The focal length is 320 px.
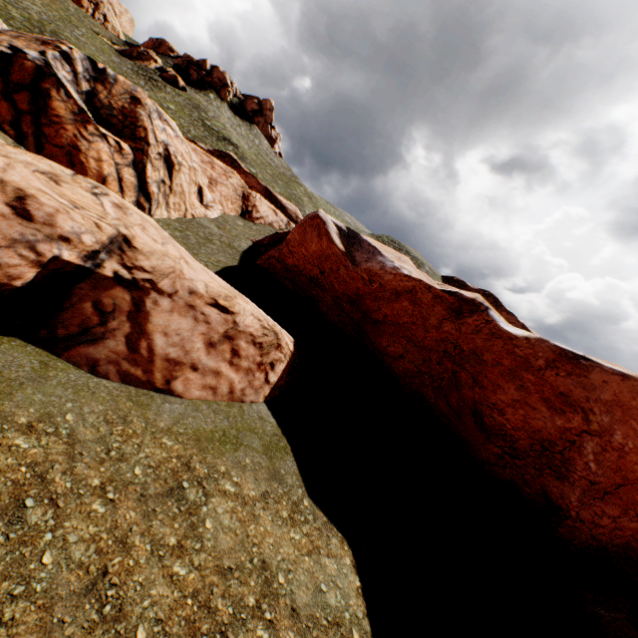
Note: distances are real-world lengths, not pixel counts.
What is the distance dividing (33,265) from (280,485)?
897cm

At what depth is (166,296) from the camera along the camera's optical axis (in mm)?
10617

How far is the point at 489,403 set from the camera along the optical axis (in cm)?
1488

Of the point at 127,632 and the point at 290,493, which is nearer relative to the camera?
the point at 127,632

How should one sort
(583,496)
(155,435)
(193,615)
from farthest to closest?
(583,496) > (155,435) > (193,615)

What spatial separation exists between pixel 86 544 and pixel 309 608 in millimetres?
5017

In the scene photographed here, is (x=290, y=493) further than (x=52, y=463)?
Yes

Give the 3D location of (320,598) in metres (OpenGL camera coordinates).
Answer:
(0.04, -6.71, -7.66)

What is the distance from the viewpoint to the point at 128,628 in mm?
5598

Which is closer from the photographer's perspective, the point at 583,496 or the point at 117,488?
the point at 117,488

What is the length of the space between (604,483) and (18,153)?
83.4 ft

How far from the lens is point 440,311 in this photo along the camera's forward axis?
53.0 ft

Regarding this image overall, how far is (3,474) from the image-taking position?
6262 mm

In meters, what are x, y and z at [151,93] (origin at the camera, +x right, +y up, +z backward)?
(-23.70, 31.85, -45.00)

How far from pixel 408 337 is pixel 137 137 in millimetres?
19197

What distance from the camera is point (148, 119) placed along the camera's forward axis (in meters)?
19.1

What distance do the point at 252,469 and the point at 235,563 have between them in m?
2.47

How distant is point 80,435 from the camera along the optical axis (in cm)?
765

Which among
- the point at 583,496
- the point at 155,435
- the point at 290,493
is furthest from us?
the point at 583,496

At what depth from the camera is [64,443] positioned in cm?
730

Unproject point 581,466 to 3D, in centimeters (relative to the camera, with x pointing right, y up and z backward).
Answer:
(1076, -602, -1306)

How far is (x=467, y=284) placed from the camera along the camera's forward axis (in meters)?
61.2

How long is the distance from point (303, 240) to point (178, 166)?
991 cm
